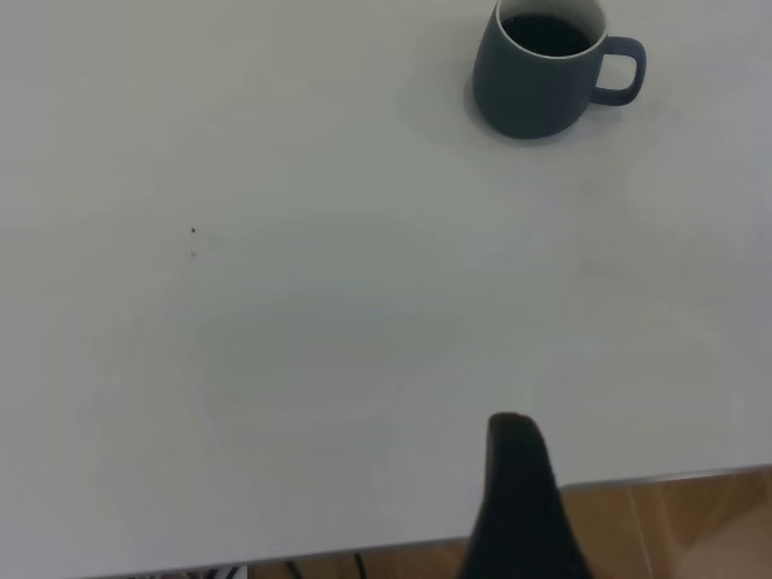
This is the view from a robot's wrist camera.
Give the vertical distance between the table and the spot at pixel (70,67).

0.0 inches.

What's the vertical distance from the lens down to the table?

18.8 inches.

